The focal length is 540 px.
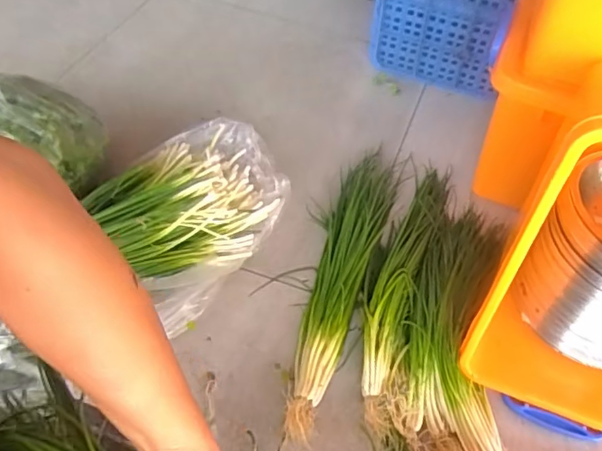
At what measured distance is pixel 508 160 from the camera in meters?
0.759

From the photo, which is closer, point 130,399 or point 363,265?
point 130,399

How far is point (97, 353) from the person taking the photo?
32.5cm

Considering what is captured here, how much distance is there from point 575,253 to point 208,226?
1.414ft

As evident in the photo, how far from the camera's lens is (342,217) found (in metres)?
0.795

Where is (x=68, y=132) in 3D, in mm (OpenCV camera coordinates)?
(-293, -118, 723)

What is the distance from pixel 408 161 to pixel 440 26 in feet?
0.842

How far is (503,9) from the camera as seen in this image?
865 millimetres

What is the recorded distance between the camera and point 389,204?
2.516 feet

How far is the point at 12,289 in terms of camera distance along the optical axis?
29.3cm

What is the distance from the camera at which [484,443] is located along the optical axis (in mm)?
578

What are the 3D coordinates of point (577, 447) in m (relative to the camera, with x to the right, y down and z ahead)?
(0.324, 0.260, 0.602)

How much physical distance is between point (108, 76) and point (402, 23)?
0.551 m

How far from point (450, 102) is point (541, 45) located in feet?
1.245

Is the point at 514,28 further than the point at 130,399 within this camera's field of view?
Yes

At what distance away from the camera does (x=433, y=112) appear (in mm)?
1026

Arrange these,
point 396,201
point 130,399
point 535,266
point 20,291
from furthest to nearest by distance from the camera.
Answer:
point 396,201 → point 535,266 → point 130,399 → point 20,291

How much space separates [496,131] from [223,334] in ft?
1.502

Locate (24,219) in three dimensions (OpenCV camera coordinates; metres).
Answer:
(-0.136, -0.003, 0.282)

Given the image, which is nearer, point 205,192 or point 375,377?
point 375,377

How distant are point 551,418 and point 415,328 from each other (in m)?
0.190

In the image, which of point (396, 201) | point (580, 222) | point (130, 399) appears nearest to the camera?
point (130, 399)

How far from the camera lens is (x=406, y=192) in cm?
81.8
